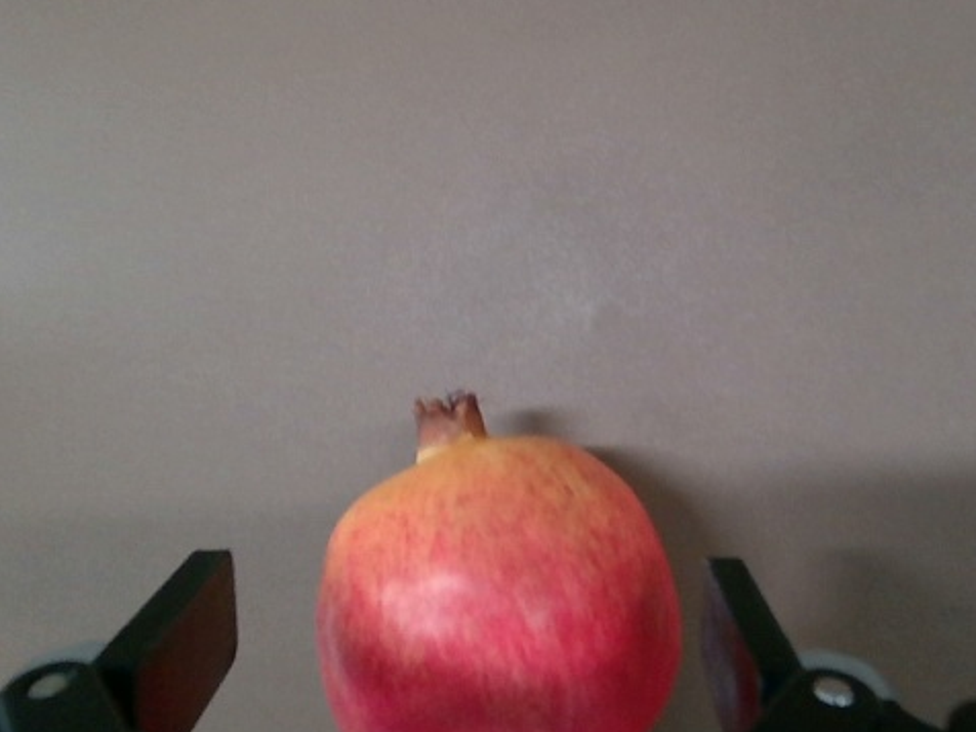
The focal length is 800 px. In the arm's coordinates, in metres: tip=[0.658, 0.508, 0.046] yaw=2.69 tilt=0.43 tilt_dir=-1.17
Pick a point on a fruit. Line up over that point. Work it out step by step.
Fruit: pixel (503, 618)
Where the gripper would land: (475, 572)
Offset right in the image ≈ 0.015 m
Offset up in the image ≈ -0.002 m
Image right, in the arm's axes = (cos(yaw), sin(yaw)) = (cos(2.69), sin(2.69)) = (-0.900, 0.436)
Image up, in the arm's axes = (-sin(yaw), cos(yaw)) = (-0.436, -0.900)
Move = offset right × image right + offset up × image up = 0.015 × (-0.900, 0.436) + (-0.002) × (-0.436, -0.900) = (-0.013, 0.008) m
Goal = tip + move = (0.658, 0.508) + (-0.013, 0.008) = (0.645, 0.516) m
Distance to move = √((-0.013)² + 0.008²) = 0.015 m
Lined up before the move (within 0.02 m)? 0.015 < 0.02, so yes
